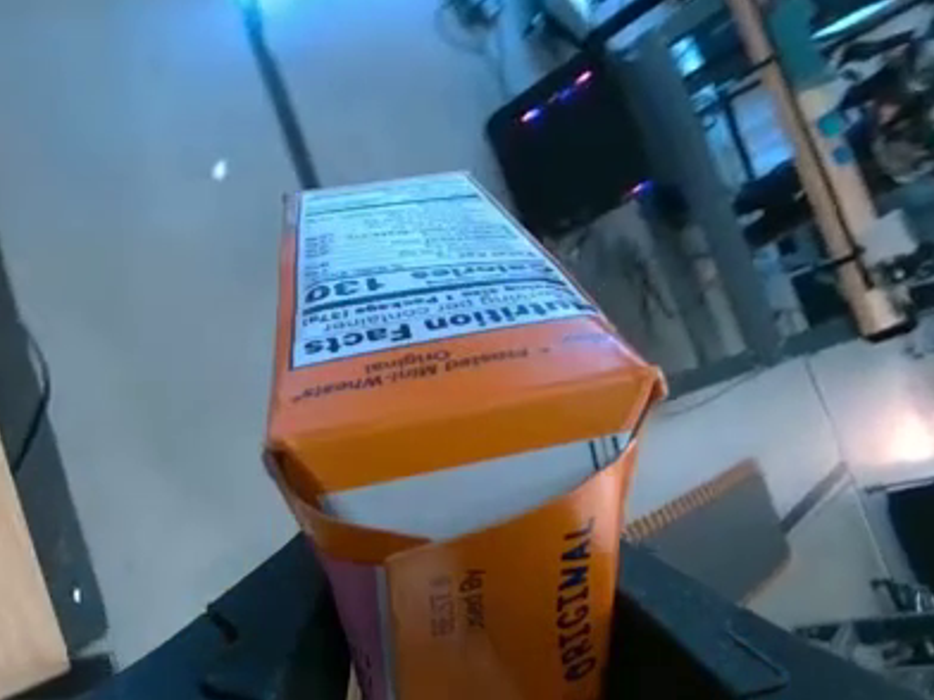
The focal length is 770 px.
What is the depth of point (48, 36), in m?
1.58
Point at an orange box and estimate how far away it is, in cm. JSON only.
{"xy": [463, 394], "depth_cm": 6.9}
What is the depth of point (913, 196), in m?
2.50
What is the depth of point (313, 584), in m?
0.08
